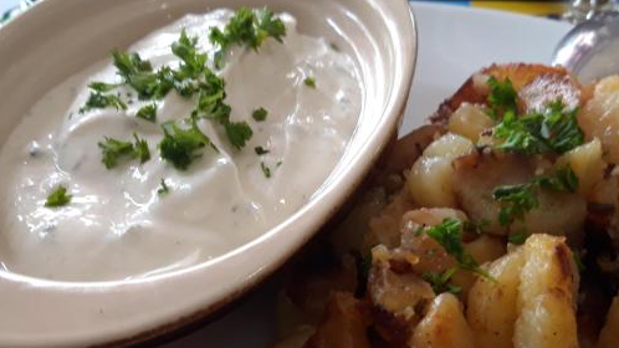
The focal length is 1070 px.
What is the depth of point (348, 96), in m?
0.35
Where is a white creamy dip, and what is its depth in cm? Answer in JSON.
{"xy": [198, 193], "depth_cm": 29.3}
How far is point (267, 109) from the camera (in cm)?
33.5
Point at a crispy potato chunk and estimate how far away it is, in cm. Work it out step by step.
Pixel: (525, 85)
Opposite edges: (429, 118), (577, 81)
Size in pixels = sqrt((577 - 429)^2 + (118 - 81)^2) = 153 px
Real size: about 4.7 cm
Distance from the camera = focal length * real size / size in pixels = 1070 * 4.7 / 153 = 32.9 cm
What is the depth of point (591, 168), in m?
0.29
